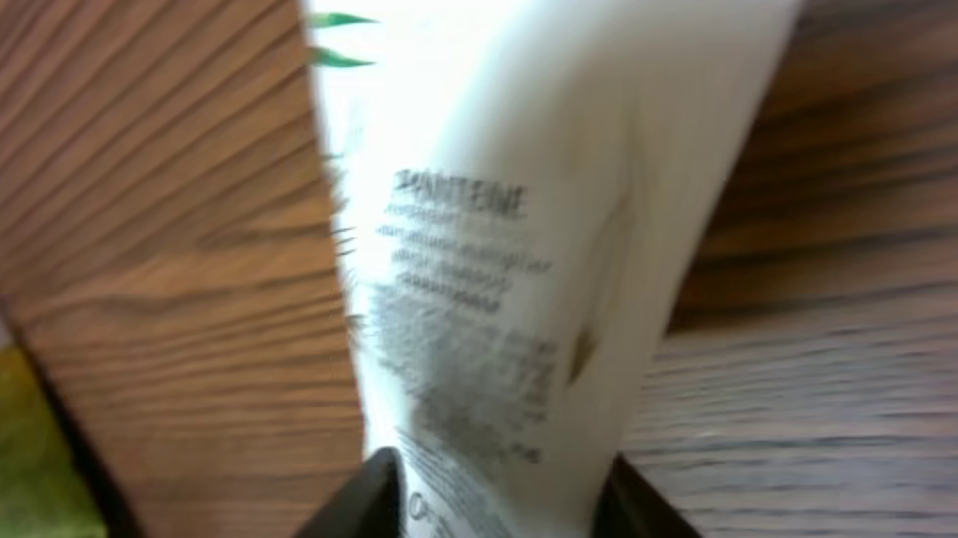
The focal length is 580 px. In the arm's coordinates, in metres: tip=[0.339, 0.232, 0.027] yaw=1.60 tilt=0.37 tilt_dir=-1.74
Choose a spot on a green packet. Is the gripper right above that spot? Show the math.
Green packet: pixel (16, 522)
Spot straight below the gripper: (493, 480)
Error right in the picture: about -0.168 m
Error up in the picture: about -0.076 m
Picture right, in the arm's axes = (cos(yaw), sin(yaw)) = (cos(1.60), sin(1.60)) = (-0.029, 1.000)
Picture up, in the arm's axes = (-sin(yaw), cos(yaw)) = (-1.000, -0.029)
Move = error right * picture right + error up * picture up = -0.168 * (-0.029, 1.000) + (-0.076) * (-1.000, -0.029) = (0.081, -0.166) m
Target = tip + move = (0.339, 0.232) + (0.081, -0.166) = (0.420, 0.066) m
Distance to move = sqrt(0.081^2 + (-0.166)^2) = 0.185 m
Lined up (within 0.02 m)? 0.185 >= 0.02, so no
